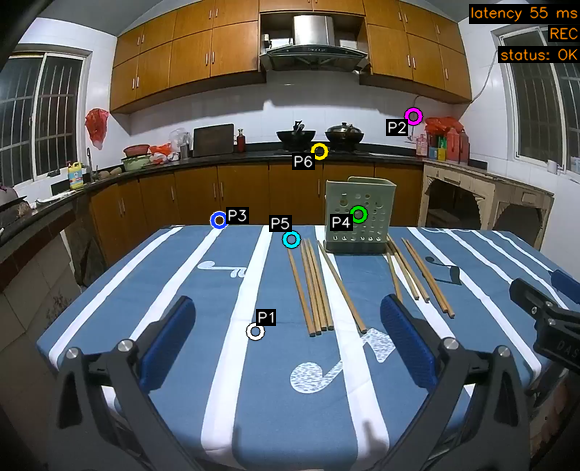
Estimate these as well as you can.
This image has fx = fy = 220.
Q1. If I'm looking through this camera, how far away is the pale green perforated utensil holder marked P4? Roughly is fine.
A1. 411 mm

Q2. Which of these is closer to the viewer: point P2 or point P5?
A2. Point P5

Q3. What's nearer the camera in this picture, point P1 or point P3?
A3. Point P1

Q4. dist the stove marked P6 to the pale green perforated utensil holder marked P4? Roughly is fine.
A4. 1348 mm

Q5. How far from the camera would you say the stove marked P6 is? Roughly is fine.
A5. 1611 mm

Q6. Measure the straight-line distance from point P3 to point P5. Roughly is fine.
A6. 1316 mm

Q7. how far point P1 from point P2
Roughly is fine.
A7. 2431 mm

